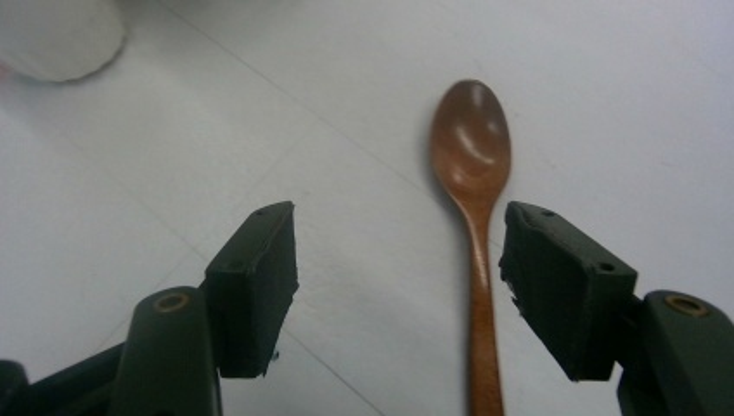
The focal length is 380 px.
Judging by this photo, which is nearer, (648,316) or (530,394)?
(648,316)

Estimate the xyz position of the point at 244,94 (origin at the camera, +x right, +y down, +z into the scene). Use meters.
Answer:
(-0.067, -0.062, 0.206)

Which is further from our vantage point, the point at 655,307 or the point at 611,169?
the point at 611,169

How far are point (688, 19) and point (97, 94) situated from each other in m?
0.357

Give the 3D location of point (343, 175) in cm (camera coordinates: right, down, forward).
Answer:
(-1.2, -1.6, 19.4)

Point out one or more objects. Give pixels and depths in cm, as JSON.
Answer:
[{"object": "spoon", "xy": [471, 146], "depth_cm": 18.4}]

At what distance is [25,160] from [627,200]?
1.022ft

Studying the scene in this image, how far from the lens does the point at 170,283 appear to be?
0.174 metres

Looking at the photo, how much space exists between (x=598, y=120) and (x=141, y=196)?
24.8 centimetres

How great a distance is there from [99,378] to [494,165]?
16.8 cm

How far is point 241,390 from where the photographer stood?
6.32 inches

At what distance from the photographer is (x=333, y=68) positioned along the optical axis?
8.43 inches

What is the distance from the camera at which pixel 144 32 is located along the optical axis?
0.217 meters

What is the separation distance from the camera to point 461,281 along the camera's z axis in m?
0.179

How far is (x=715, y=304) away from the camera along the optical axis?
7.19 inches

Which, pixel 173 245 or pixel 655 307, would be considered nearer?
pixel 655 307

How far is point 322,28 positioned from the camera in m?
0.223

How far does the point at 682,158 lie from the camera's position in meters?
0.207
